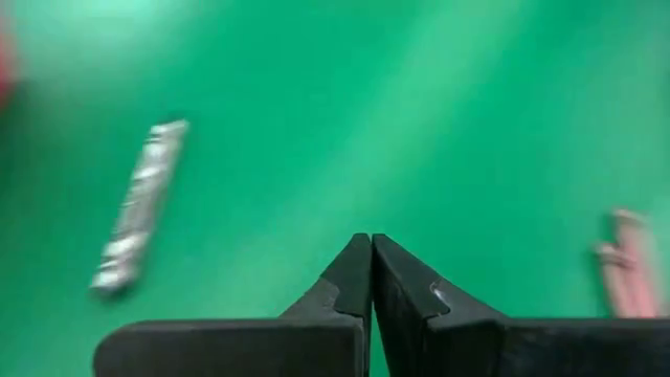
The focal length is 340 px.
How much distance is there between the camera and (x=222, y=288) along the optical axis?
140mm

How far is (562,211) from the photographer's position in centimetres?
20.5

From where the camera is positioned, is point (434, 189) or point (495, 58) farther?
point (495, 58)

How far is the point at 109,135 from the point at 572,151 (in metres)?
0.29

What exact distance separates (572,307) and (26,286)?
241 mm

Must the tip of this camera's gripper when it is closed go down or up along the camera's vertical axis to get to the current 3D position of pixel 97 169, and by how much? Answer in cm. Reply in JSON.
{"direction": "up", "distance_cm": 2.9}

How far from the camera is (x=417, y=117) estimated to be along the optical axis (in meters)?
0.23

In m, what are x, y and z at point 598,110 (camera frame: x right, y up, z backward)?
(0.216, 0.067, -0.279)

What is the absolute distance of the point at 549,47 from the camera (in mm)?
322

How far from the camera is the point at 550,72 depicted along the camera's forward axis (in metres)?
0.30

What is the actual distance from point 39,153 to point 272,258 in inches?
4.63

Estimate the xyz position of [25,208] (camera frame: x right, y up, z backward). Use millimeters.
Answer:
(-133, -8, -142)

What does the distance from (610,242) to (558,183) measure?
45 mm

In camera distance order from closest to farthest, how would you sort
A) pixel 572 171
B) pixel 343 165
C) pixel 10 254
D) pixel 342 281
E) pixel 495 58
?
pixel 342 281 < pixel 10 254 < pixel 343 165 < pixel 572 171 < pixel 495 58

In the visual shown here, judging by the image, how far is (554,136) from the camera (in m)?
0.25

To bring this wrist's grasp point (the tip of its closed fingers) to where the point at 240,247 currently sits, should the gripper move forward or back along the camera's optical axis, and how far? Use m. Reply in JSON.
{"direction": "forward", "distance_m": 0.042}

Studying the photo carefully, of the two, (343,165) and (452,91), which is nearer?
(343,165)

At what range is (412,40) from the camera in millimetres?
277

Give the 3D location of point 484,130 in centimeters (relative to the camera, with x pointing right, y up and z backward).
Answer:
(10.1, 4.2, -23.3)

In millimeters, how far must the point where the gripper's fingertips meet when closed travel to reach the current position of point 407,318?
44

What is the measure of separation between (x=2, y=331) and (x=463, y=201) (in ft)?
0.68

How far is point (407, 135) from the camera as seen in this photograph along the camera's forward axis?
0.21 m

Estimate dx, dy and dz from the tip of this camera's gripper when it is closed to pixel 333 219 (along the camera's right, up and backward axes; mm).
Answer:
(-13, 5, -58)

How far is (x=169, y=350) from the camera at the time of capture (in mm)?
36

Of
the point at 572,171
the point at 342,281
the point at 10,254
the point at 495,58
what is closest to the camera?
the point at 342,281

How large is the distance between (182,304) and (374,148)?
129mm

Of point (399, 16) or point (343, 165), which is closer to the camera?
point (343, 165)
